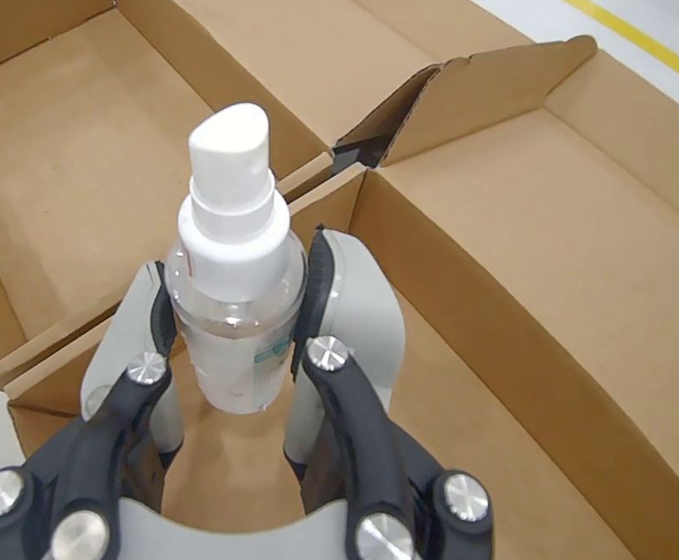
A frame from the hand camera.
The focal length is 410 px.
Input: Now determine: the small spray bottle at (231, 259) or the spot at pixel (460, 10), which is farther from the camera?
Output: the spot at pixel (460, 10)
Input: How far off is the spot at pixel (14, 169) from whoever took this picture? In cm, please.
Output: 26.6 cm
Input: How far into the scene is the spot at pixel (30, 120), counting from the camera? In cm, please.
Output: 28.4 cm
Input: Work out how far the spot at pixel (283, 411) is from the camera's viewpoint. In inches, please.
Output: 9.1 in
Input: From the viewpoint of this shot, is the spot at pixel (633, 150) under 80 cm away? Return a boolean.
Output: true
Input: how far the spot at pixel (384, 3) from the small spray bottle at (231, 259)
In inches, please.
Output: 15.9 in
